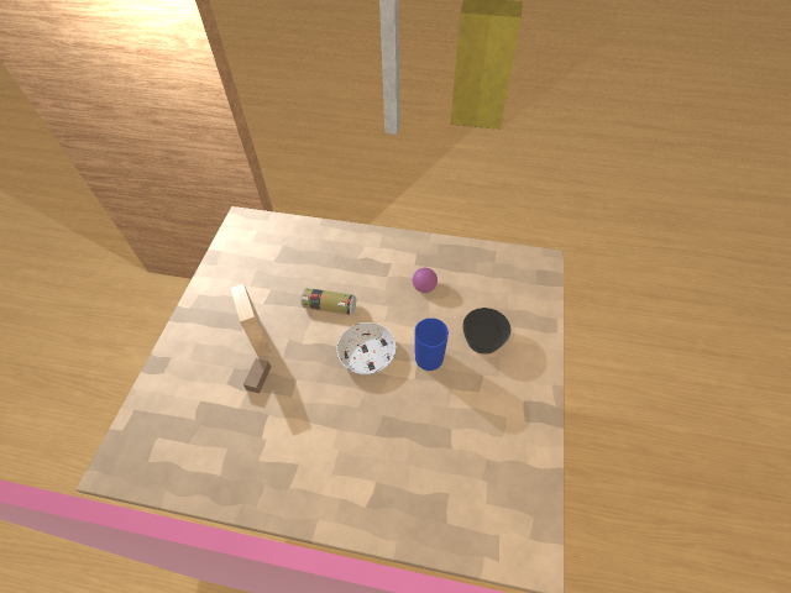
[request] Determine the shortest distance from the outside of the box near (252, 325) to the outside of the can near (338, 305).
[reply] 110 mm
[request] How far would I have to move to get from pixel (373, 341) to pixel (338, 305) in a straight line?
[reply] 128 mm
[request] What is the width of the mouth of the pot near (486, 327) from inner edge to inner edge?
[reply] 112 mm
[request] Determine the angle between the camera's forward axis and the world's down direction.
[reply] 35 deg
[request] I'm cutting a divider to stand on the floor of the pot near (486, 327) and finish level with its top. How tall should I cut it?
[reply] 51 mm
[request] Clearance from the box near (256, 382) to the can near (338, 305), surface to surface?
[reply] 171 mm
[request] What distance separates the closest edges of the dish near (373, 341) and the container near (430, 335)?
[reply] 46 mm
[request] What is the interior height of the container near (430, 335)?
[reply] 117 mm
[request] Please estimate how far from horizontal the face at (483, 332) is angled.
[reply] 0 deg
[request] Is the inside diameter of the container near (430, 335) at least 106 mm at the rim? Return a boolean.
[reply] False
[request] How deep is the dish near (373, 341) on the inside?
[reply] 30 mm
